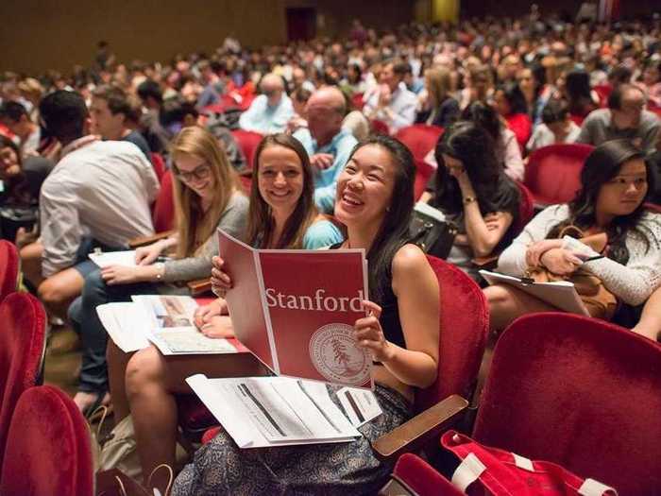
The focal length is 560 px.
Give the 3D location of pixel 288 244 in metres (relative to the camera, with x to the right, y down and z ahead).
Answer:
(-0.15, -0.01, 1.98)

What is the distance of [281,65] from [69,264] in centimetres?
872

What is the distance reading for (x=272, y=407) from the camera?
143 cm

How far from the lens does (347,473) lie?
4.25 feet

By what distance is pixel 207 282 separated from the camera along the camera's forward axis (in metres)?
2.15

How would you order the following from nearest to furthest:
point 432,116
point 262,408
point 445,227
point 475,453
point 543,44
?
point 475,453 < point 262,408 < point 445,227 < point 432,116 < point 543,44

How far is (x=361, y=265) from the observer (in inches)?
45.6

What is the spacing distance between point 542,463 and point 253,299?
2.47 feet

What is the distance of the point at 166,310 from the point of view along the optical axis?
2.04m

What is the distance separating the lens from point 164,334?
1831mm

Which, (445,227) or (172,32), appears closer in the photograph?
(445,227)

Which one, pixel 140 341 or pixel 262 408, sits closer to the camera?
pixel 262 408

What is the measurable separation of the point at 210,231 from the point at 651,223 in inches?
65.8

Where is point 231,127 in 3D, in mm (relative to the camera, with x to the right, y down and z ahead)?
(-942, -1154, 5301)

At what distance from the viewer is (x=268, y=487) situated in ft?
4.26

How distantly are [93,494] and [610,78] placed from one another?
5855mm

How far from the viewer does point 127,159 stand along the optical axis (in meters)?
2.65

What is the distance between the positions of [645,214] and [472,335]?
1063 mm

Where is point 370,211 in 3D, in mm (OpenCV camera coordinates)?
(111, -102, 1532)

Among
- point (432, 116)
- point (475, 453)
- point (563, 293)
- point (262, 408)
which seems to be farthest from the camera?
point (432, 116)

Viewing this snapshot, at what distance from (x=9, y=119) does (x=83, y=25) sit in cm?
1117

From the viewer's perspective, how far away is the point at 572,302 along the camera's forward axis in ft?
5.77
